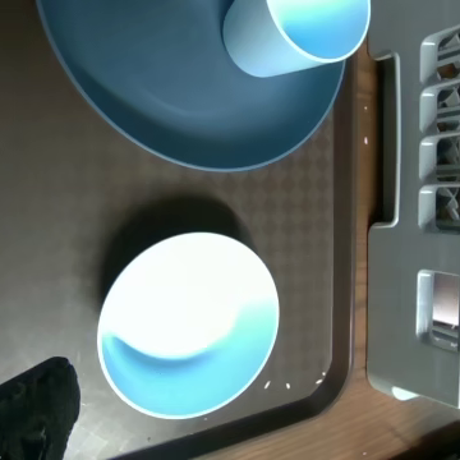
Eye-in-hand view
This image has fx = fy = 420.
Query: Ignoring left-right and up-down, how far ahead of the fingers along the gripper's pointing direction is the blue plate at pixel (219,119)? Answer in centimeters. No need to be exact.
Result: Approximately 24 centimeters.
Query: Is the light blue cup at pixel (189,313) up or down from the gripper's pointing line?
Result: Down.
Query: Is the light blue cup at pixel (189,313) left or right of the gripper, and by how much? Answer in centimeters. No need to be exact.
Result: 6 centimeters left.
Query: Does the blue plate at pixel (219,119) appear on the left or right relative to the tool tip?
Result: Left.
